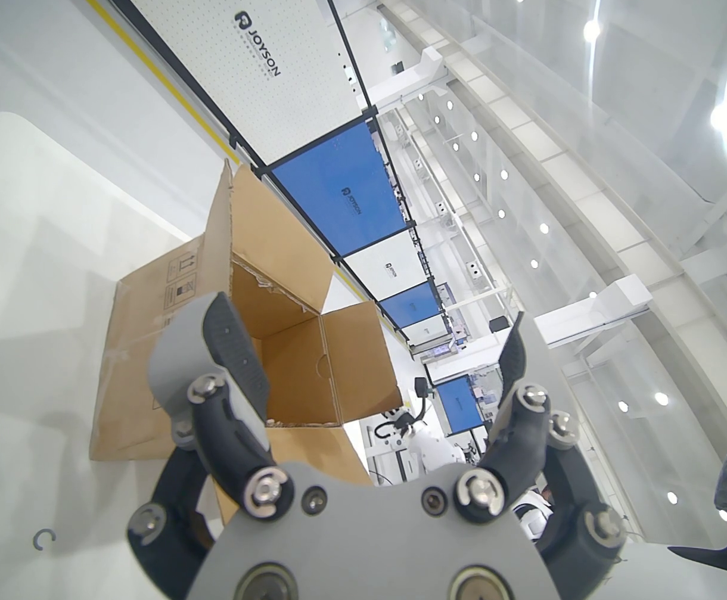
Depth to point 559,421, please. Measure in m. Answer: about 0.08 meters
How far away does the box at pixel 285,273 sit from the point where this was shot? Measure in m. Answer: about 0.49 meters
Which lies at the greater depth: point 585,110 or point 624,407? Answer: point 624,407
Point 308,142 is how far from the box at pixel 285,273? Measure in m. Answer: about 2.30 meters
